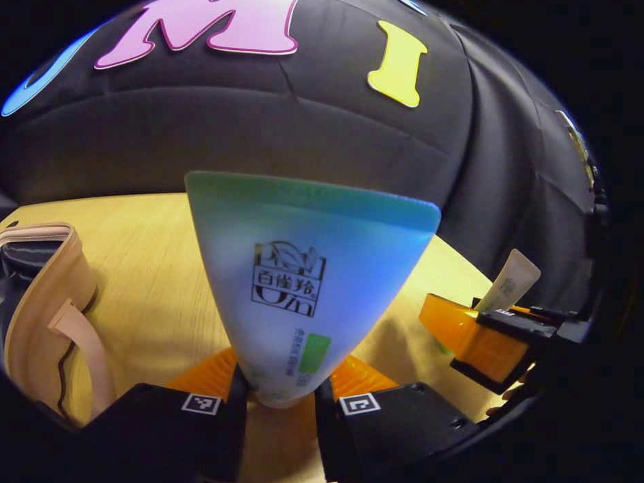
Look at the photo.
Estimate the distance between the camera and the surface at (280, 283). 5.2 cm
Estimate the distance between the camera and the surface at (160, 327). 13.3 cm
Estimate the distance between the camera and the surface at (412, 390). 6.9 cm
